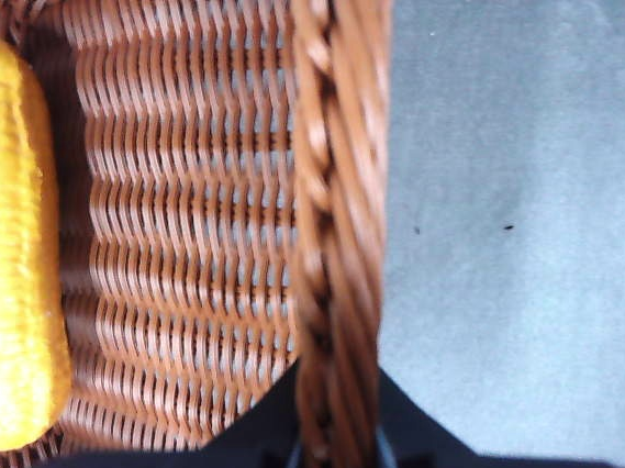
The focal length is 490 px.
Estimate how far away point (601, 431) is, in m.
0.304
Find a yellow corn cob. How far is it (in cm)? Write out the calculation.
Position in the image: (19, 253)
Opposite edges: (25, 65), (25, 445)
Apparent size = 445 − 65 = 380 px
Physical size ≈ 14.6 cm
Distance = focal length × physical size ÷ apparent size = 490 × 14.6 ÷ 380 = 18.8 cm
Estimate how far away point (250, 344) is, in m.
0.176
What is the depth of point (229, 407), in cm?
17.9
